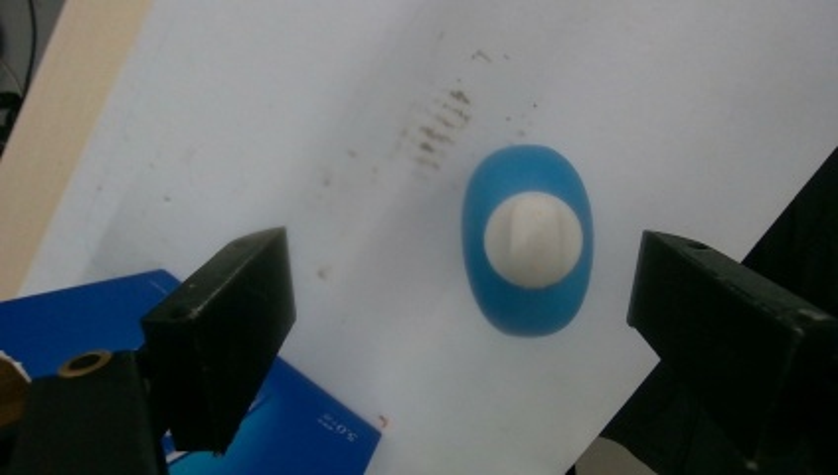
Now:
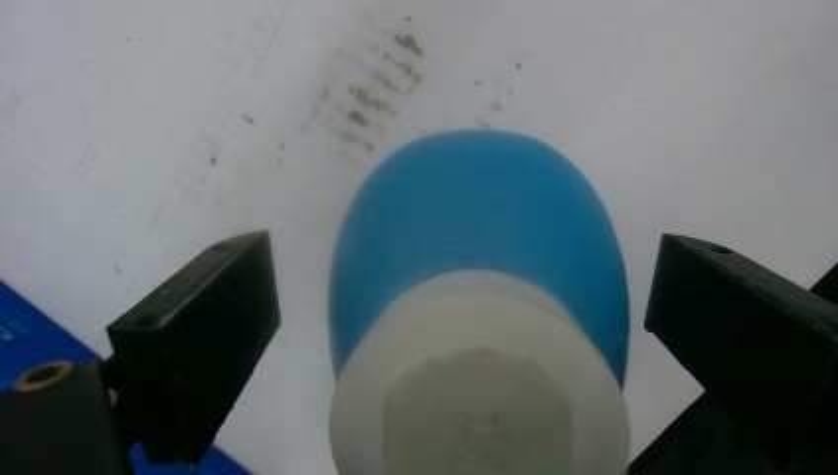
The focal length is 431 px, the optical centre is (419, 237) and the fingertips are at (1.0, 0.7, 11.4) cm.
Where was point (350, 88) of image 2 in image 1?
[421, 127]
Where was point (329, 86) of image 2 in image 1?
[406, 127]
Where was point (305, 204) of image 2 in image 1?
[392, 209]
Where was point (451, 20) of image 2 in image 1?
[487, 79]
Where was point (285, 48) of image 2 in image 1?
[376, 105]
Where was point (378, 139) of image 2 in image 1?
[442, 161]
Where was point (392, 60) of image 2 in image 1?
[449, 108]
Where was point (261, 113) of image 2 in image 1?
[360, 149]
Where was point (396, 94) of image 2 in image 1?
[453, 129]
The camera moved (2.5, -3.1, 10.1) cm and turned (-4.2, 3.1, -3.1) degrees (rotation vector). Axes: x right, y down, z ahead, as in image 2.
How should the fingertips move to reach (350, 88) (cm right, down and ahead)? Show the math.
In image 1: (421, 127)
Lens distortion: small
With the camera's turn undone = (421, 127) rotated by (4.2, -3.1, 3.1) degrees = (404, 92)
Shift in x = 404 - 350 = 54 px
Pixels from centre = 404 - 419 = -15 px
Depth = (focal length * move right - pixels from centre * move ahead) / shift = (431 * 2.5 - (-15) * 10.1) / 54 = (1077.5 - (-151.5)) / 54 = 1229 / 54 = 22.8 cm
Right of the camera = (x - centre x) * depth / focal length = (350 - 419) * 22.8 / 431 = -3.7 cm
Down from the camera = (y - centre y) * depth / focal length = (88 - 237) * 22.8 / 431 = -7.9 cm
From the fingertips = (right, down, depth) - fingertips = (-3.7, -7.9, 22.8) - (1.0, 0.7, 11.4) = (-4.7, -8.6, 11.4) cm
Between the fingers? no
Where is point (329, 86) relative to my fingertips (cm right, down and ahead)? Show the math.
In image 1: (406, 127)
Lens distortion: small
With the camera's turn undone = (406, 127) rotated by (4.2, -3.1, 3.1) degrees = (389, 91)
Shift in x = 389 - 329 = 60 px
Pixels from centre = 389 - 419 = -30 px
Depth = (focal length * move right - pixels from centre * move ahead) / shift = (431 * 2.5 - (-30) * 10.1) / 60 = (1077.5 - (-303)) / 60 = 1380.5 / 60 = 23.0 cm
Right of the camera = (x - centre x) * depth / focal length = (329 - 419) * 23.0 / 431 = -4.8 cm
Down from the camera = (y - centre y) * depth / focal length = (86 - 237) * 23.0 / 431 = -8.1 cm
From the fingertips = (right, down, depth) - fingertips = (-4.8, -8.1, 23.0) - (1.0, 0.7, 11.4) = (-5.8, -8.8, 11.6) cm
Between the fingers? no
